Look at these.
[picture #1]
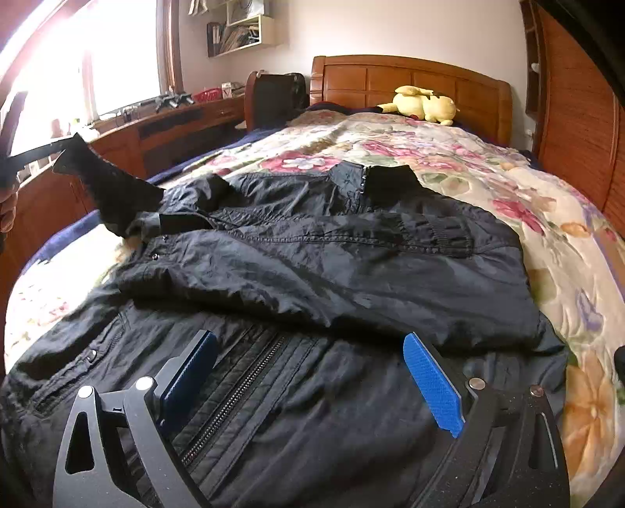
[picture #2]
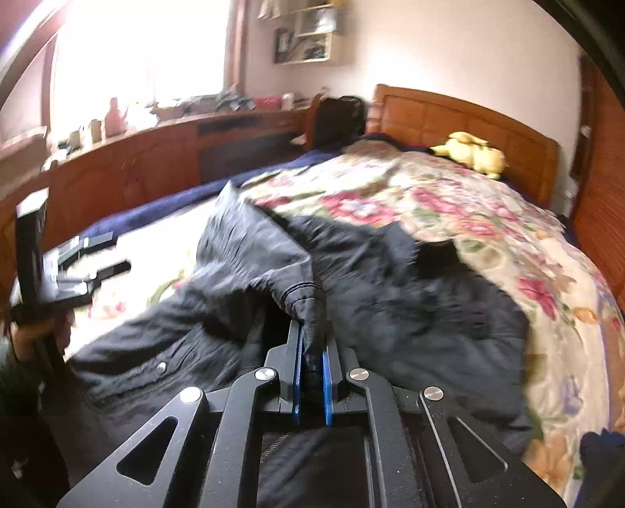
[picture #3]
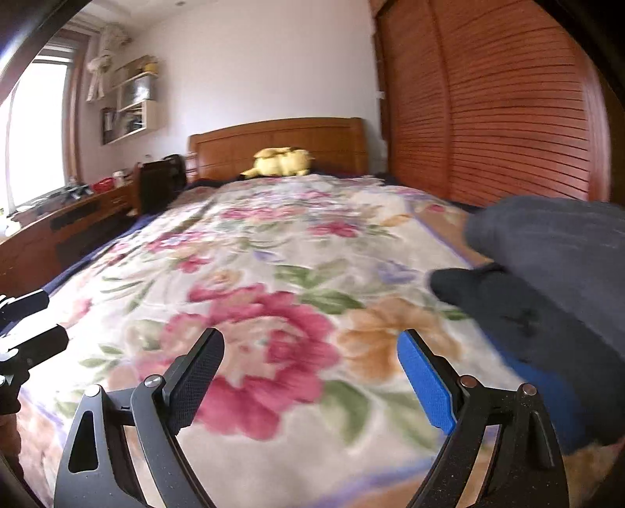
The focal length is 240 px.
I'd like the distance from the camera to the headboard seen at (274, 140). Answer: 1.634 m
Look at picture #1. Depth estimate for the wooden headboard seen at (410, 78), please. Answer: 1.101 m
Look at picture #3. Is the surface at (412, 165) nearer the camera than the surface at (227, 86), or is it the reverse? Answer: The surface at (412, 165)
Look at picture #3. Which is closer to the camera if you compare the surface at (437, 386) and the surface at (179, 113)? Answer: The surface at (437, 386)
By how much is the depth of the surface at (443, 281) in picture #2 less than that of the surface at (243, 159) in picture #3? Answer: 1.317 m
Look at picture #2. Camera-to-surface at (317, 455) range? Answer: 0.156 m
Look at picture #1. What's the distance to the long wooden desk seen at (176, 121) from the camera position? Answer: 1.008 m
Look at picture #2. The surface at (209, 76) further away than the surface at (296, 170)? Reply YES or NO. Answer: YES
